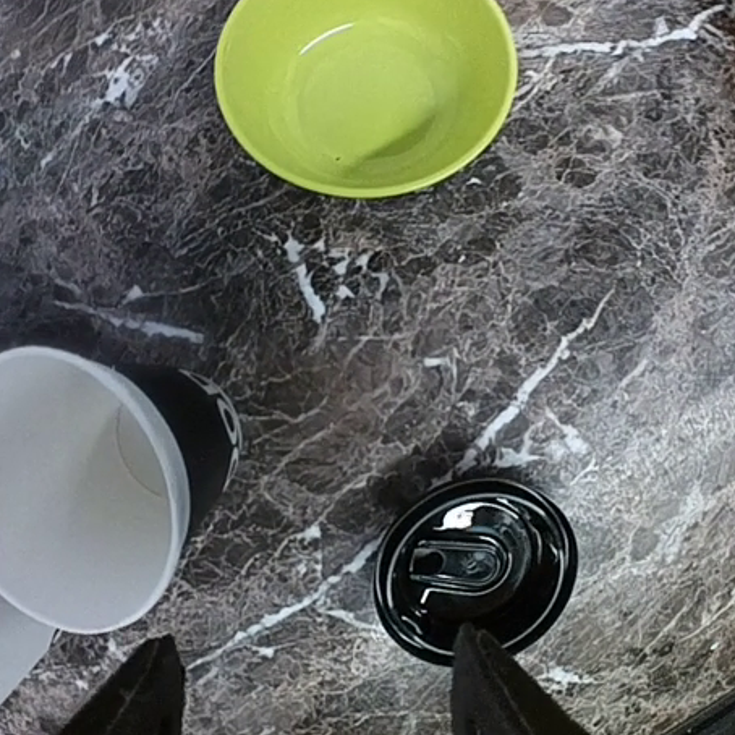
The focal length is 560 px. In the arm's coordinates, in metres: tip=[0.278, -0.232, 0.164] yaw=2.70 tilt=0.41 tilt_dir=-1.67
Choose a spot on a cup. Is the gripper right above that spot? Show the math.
Cup: pixel (120, 441)
Where the gripper would land: (363, 480)
Error right in the image ≈ -0.117 m
Error up in the image ≈ 0.016 m
Image right, in the arm's axes = (cos(yaw), sin(yaw)) = (cos(2.70), sin(2.70)) = (-0.904, 0.427)
Image up, in the arm's axes = (-sin(yaw), cos(yaw)) = (-0.427, -0.904)
Move = error right × image right + error up × image up = -0.117 × (-0.904, 0.427) + 0.016 × (-0.427, -0.904) = (0.099, -0.064) m
New position = tip + move = (0.278, -0.232) + (0.099, -0.064) = (0.377, -0.296) m
Length of the move = √(0.099² + (-0.064)²) = 0.118 m
Lined up (within 0.02 m)? 0.118 ≥ 0.02, so no
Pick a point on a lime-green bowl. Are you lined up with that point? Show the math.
Lime-green bowl: pixel (366, 88)
Where the gripper would land: (363, 480)
Error right in the image ≈ 0.006 m
Error up in the image ≈ 0.172 m
Image right, in the arm's axes = (cos(yaw), sin(yaw)) = (cos(2.70), sin(2.70)) = (-0.904, 0.427)
Image up, in the arm's axes = (-sin(yaw), cos(yaw)) = (-0.427, -0.904)
Move = error right × image right + error up × image up = 0.006 × (-0.904, 0.427) + 0.172 × (-0.427, -0.904) = (-0.079, -0.153) m
New position = tip + move = (0.278, -0.232) + (-0.079, -0.153) = (0.199, -0.385) m
Length of the move = √((-0.079)² + (-0.153)²) = 0.172 m
Lined up (within 0.02 m)? 0.172 ≥ 0.02, so no
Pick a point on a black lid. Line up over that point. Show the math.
Black lid: pixel (481, 554)
Where the gripper would land: (363, 480)
Error right in the image ≈ 0.053 m
Error up in the image ≈ -0.032 m
Image right, in the arm's axes = (cos(yaw), sin(yaw)) = (cos(2.70), sin(2.70)) = (-0.904, 0.427)
Image up, in the arm's axes = (-sin(yaw), cos(yaw)) = (-0.427, -0.904)
Move = error right × image right + error up × image up = 0.053 × (-0.904, 0.427) + (-0.032) × (-0.427, -0.904) = (-0.034, 0.052) m
New position = tip + move = (0.278, -0.232) + (-0.034, 0.052) = (0.244, -0.180) m
Length of the move = √((-0.034)² + 0.052²) = 0.062 m
Lined up to begin with (within 0.02 m)? 0.062 ≥ 0.02, so no
